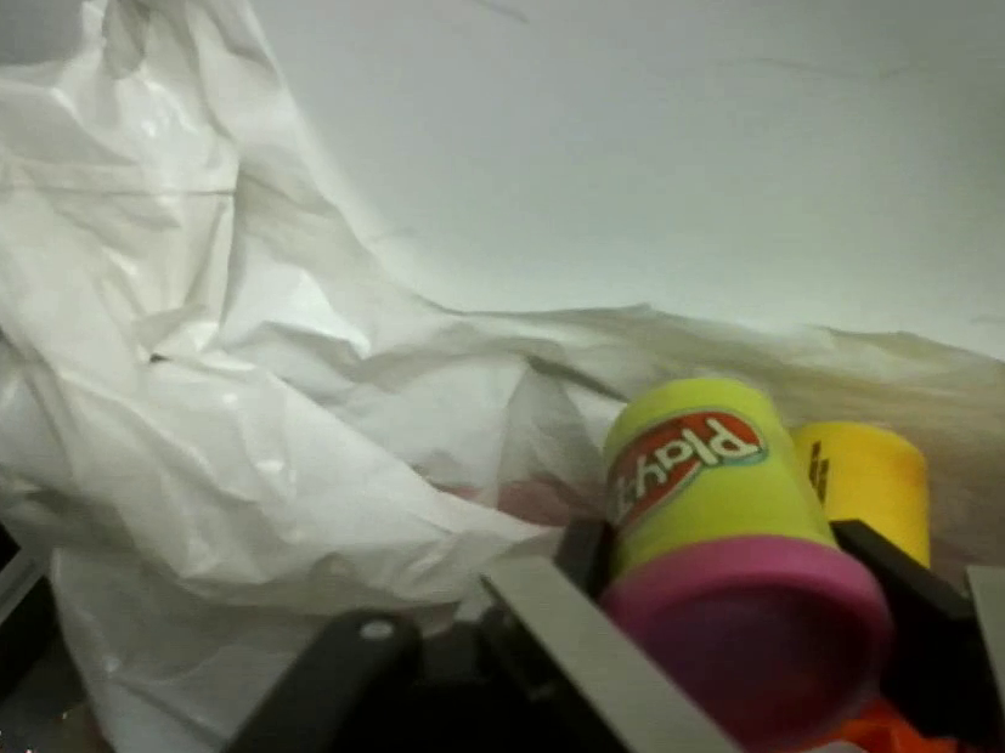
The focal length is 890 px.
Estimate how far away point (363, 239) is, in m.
0.217
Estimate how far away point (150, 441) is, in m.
0.185
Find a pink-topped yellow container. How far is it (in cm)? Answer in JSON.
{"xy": [751, 609], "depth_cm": 13.1}
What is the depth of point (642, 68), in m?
0.170
